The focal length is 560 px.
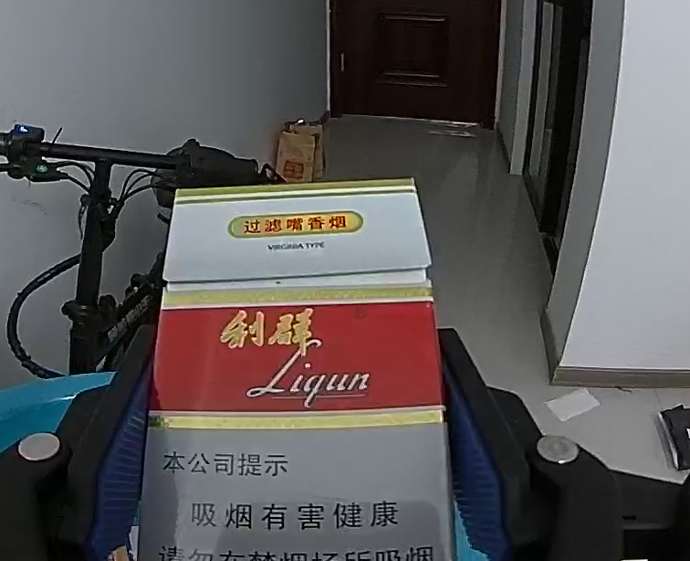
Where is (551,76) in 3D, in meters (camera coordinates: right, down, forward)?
(0.958, -0.888, 2.307)

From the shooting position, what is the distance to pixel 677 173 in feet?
3.949

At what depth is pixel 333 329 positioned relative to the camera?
0.107m

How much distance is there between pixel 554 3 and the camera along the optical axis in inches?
85.39

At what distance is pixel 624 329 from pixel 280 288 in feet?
5.165

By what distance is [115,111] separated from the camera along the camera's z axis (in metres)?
1.361

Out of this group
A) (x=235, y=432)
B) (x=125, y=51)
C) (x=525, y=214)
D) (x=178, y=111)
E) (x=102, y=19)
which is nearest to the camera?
(x=235, y=432)

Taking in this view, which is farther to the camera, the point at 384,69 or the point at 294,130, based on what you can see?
the point at 384,69

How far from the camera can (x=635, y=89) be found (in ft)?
3.705

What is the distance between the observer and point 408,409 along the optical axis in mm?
100

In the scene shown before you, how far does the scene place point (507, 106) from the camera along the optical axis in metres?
3.376

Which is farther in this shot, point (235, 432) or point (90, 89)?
point (90, 89)

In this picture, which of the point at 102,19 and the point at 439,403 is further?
the point at 102,19

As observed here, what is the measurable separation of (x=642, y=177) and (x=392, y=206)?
1343mm

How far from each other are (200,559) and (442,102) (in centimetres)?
404.6

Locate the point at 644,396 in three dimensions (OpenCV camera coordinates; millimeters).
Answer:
(901, 377, 1499)

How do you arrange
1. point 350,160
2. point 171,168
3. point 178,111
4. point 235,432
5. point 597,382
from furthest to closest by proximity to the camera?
point 350,160, point 178,111, point 597,382, point 171,168, point 235,432

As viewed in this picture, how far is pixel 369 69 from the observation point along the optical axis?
3.822m

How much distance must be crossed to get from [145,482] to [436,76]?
400.3cm

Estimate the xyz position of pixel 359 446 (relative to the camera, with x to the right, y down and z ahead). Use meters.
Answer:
(0.003, 0.029, 0.097)

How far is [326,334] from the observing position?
0.107 m

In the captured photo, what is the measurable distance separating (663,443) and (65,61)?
5.944 ft

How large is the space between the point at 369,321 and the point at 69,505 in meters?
0.063
